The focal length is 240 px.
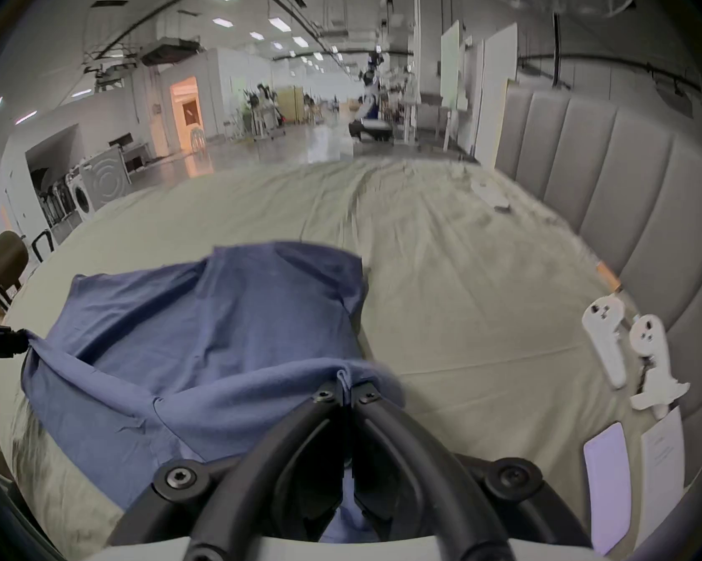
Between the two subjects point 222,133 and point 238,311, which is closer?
point 238,311

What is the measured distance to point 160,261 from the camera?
13.47 inches

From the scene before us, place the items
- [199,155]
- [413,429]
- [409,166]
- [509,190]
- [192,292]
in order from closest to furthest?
[413,429]
[192,292]
[509,190]
[409,166]
[199,155]

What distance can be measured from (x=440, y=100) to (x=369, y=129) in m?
1.205

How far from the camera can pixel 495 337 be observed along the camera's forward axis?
227mm

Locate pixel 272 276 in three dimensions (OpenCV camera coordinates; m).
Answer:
(-0.084, -0.004, 0.245)

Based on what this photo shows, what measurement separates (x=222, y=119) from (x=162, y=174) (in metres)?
2.783

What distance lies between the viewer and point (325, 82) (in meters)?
4.950

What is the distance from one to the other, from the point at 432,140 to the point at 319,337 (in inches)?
181.36

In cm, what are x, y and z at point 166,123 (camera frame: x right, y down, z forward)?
(-537.7, -460.8, 442.8)

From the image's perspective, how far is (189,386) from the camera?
0.186 meters

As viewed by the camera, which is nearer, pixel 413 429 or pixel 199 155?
pixel 413 429

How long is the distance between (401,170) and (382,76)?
11.841ft

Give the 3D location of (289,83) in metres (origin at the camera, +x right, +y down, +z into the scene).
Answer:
(-1.666, -5.415, 4.860)

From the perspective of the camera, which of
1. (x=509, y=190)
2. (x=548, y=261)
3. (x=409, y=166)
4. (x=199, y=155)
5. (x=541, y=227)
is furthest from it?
(x=199, y=155)

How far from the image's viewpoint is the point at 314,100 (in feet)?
17.228

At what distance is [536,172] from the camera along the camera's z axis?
49.6cm

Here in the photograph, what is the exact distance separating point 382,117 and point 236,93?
4557mm

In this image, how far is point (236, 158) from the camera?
332.3cm

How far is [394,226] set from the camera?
1.307 feet

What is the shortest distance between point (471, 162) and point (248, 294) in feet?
11.025

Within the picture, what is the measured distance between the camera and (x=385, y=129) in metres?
3.242
